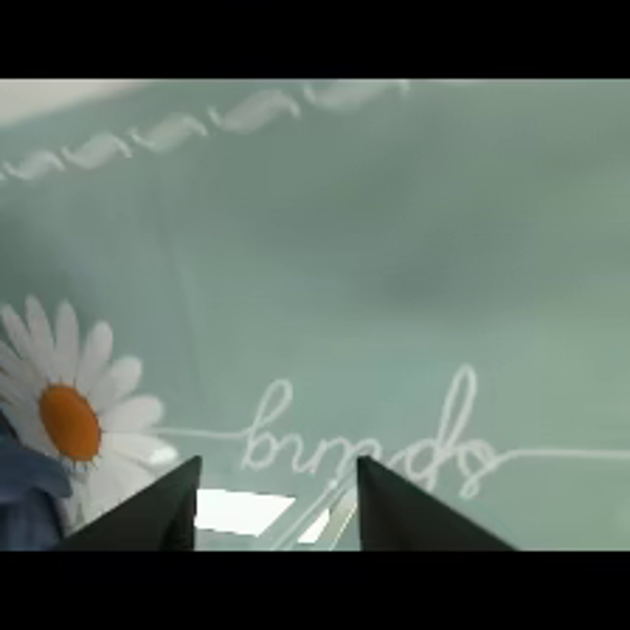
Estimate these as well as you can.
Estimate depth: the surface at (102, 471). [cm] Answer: 32.5 cm
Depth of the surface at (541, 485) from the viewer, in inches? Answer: 8.2 in
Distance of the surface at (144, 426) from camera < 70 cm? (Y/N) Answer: Y
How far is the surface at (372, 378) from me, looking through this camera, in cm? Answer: 22.9 cm
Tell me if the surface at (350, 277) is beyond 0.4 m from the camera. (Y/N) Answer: N
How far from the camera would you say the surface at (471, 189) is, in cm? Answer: 19.3 cm
